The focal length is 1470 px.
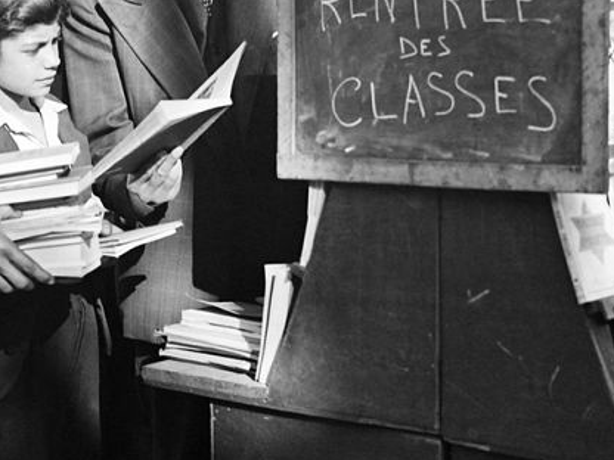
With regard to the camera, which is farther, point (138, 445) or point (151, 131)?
point (138, 445)

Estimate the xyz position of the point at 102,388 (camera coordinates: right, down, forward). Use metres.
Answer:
(-0.54, 0.42, 3.88)

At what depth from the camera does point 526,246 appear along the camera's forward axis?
2555mm

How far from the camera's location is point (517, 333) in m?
2.57

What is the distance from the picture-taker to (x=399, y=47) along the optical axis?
2640 mm

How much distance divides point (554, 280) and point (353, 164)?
1.45 feet

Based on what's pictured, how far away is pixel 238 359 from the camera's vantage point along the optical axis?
118 inches

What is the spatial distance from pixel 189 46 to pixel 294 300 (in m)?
0.94

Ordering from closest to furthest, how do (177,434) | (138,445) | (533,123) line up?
(533,123), (177,434), (138,445)

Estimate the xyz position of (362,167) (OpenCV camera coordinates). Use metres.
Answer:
(0.10, -0.12, 2.71)

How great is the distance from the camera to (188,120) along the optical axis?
2.97 m

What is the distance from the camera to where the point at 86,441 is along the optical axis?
345 centimetres

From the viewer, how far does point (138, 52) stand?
3516 millimetres

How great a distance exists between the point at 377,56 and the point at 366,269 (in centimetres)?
40

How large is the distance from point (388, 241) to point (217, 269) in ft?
3.04

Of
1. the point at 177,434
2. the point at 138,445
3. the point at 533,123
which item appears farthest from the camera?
the point at 138,445

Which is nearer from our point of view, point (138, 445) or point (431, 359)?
point (431, 359)

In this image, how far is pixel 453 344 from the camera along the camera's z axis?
104 inches

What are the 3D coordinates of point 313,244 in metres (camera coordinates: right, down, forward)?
(0.01, 0.03, 2.82)

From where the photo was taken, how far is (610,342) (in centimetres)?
254

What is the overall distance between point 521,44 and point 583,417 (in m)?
0.64

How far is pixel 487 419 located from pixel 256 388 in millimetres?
502
